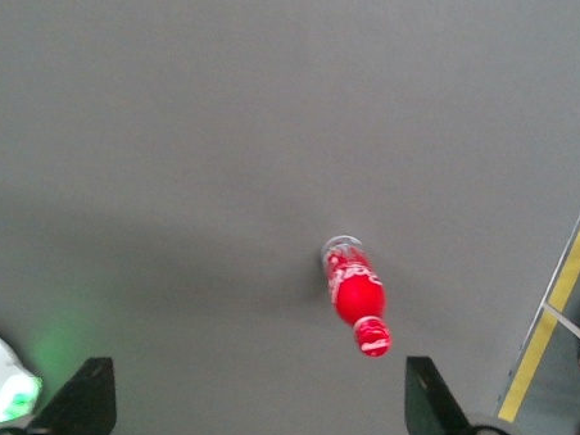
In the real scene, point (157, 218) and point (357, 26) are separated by 30 cm, point to point.
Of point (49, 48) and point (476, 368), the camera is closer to point (49, 48).
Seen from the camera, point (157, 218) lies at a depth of 56 cm.
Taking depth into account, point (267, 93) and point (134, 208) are 20 cm apart.
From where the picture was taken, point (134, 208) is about 55 cm away.
